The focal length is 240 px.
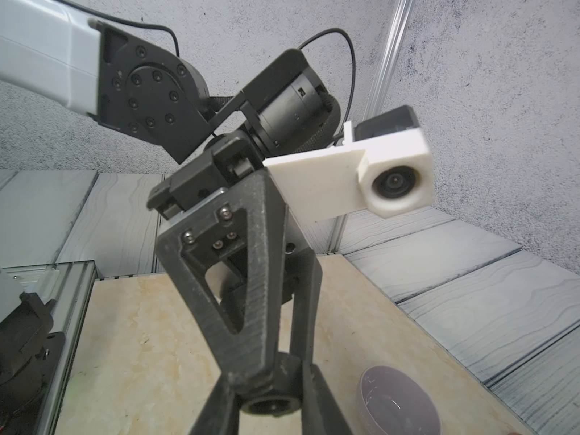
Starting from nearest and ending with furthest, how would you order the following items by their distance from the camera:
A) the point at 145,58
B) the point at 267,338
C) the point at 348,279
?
the point at 267,338, the point at 145,58, the point at 348,279

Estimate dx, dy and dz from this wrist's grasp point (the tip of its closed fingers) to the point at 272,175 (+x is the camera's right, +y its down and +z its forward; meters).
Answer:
(-0.002, -0.075, 0.034)

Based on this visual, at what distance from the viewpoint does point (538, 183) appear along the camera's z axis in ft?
1.573

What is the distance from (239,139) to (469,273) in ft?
2.014

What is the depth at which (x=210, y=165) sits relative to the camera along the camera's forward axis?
121 mm

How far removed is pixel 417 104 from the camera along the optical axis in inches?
25.60

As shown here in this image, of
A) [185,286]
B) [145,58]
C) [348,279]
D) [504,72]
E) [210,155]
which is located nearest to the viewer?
[185,286]

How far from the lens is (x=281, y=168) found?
12.3cm

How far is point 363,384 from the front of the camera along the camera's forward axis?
0.373 m

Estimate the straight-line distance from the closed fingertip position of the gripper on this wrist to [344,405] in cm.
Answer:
38.6

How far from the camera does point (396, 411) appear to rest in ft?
1.264

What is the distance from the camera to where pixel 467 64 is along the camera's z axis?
0.556 metres

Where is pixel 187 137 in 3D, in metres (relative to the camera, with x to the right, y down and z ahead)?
(-0.074, -0.053, 0.172)

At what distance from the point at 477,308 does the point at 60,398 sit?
744mm

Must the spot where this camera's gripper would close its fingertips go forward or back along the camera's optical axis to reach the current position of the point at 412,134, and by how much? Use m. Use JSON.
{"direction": "forward", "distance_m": 0.031}

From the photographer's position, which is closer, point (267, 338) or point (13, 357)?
point (267, 338)

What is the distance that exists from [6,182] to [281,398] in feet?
2.144

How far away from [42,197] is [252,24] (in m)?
0.536

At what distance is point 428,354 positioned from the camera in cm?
52.6

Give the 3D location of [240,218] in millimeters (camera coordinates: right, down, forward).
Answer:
(-24, 1, 113)

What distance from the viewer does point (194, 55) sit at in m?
0.505

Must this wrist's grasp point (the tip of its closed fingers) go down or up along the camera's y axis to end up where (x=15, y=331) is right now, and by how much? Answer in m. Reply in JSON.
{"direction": "down", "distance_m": 0.065}

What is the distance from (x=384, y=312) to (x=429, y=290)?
0.378ft

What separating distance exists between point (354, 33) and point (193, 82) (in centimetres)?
61.2

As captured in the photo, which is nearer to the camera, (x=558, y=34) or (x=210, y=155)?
(x=210, y=155)

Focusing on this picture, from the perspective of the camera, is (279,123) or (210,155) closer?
(210,155)

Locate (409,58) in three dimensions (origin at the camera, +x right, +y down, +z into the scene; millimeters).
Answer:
(294, -369, 660)
